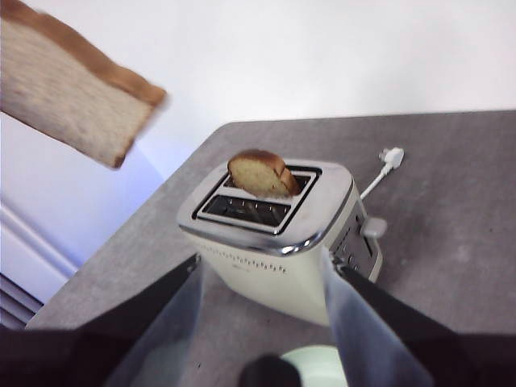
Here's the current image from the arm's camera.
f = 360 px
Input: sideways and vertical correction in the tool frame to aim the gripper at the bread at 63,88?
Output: Left: 8.9 centimeters, up: 5.7 centimeters.
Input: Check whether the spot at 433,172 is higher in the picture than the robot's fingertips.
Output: Yes.
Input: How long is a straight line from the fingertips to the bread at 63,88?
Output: 11.8 centimeters.
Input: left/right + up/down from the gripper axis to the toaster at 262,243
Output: Left: 0.2 centimeters, down: 13.4 centimeters.
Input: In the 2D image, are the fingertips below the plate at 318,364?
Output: No.
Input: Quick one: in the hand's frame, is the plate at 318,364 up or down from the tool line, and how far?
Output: Down: 29.2 centimeters.
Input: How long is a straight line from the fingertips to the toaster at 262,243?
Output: 28.6 centimeters.
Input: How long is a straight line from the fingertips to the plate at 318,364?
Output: 37.7 centimeters.
